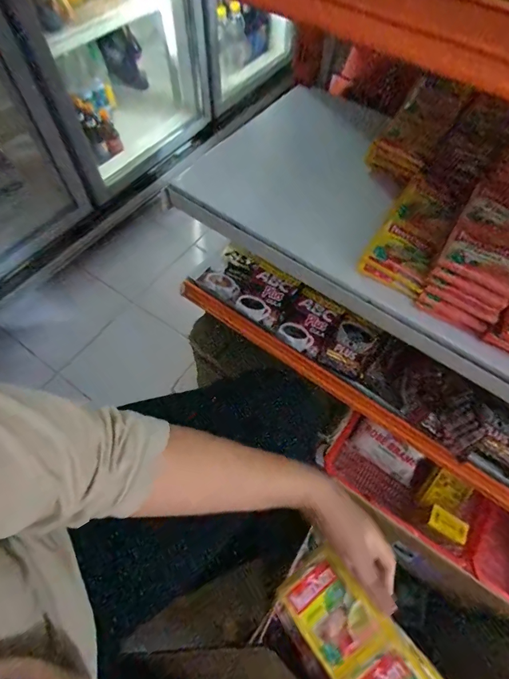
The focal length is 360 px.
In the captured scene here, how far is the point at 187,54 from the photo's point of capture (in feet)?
3.930

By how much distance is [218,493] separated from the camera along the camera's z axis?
0.368 metres

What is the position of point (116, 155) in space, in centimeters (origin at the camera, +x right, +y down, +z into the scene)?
(-43.2, -57.8, 113.5)

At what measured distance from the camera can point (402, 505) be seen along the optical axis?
0.741m

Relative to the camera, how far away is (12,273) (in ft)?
3.170

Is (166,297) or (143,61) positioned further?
(143,61)

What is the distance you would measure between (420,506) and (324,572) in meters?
0.454

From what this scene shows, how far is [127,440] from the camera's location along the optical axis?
337mm

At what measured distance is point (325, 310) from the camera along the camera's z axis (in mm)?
583

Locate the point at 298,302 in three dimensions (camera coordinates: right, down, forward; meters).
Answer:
(0.071, -0.061, 0.587)

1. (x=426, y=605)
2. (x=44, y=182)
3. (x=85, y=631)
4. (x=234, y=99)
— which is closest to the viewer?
(x=85, y=631)

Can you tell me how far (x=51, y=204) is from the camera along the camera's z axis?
3.088ft

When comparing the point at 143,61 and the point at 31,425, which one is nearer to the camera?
the point at 31,425

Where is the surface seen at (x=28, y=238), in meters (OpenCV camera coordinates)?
(-0.578, -0.258, 0.924)

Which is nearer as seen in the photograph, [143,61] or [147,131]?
[147,131]

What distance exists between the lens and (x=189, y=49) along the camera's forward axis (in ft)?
3.891

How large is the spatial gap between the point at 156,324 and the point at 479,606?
978 mm

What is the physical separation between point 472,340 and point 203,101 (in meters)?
1.368

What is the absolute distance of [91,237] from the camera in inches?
43.31

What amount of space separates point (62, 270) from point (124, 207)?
267mm

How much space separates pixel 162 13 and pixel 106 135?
1.309ft

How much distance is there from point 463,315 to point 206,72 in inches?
51.89

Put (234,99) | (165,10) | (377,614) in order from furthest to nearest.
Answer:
(234,99) > (165,10) > (377,614)
